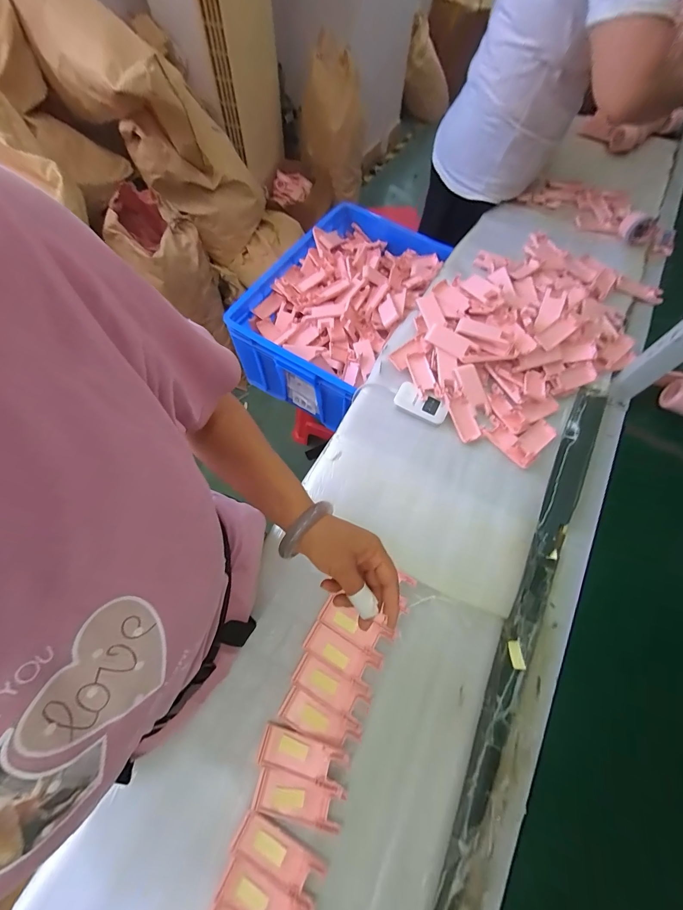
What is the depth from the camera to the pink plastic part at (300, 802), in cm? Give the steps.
Edge pixels: (252, 802), (338, 826)
True span across the view ≈ 10.2 cm
Span in the image = √((338 − 252)² + (826 − 802)²) = 89 px
Focal length ≈ 340 px
Depth = focal length × true span / span in the image = 340 × 10.2 / 89 = 39.0 cm
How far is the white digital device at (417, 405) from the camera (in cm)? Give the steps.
Edge pixels: (397, 391), (444, 419)
True span across the view ≈ 10.1 cm
Span in the image = √((444 − 397)² + (419 − 391)²) = 55 px
Depth = focal length × true span / span in the image = 340 × 10.1 / 55 = 62.4 cm
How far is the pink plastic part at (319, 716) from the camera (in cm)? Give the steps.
Edge pixels: (284, 700), (356, 740)
True span across the view ≈ 10.2 cm
Span in the image = √((356 − 284)² + (740 − 700)²) = 82 px
Depth = focal length × true span / span in the image = 340 × 10.2 / 82 = 42.3 cm
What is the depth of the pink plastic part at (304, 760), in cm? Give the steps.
Edge pixels: (263, 738), (340, 762)
True span across the view ≈ 9.7 cm
Span in the image = √((340 − 263)² + (762 − 738)²) = 81 px
Depth = focal length × true span / span in the image = 340 × 9.7 / 81 = 40.7 cm
